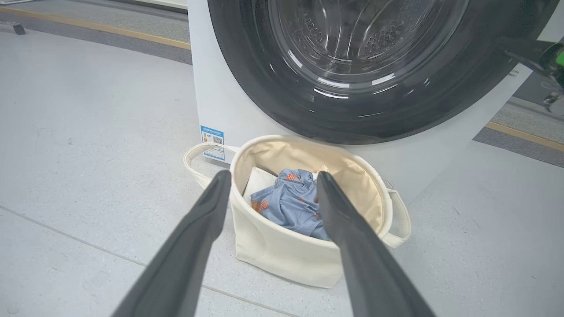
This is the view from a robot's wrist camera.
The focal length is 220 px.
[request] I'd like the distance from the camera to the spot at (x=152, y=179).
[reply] 62.9 centimeters
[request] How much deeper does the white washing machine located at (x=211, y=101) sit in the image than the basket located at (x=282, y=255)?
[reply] 11.7 centimeters
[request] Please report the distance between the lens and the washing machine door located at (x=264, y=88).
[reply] 42.6 centimeters
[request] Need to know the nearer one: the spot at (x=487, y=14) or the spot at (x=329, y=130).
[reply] The spot at (x=487, y=14)
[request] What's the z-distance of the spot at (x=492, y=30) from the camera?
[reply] 28.1 centimeters
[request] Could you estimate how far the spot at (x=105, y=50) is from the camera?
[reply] 122.9 centimeters
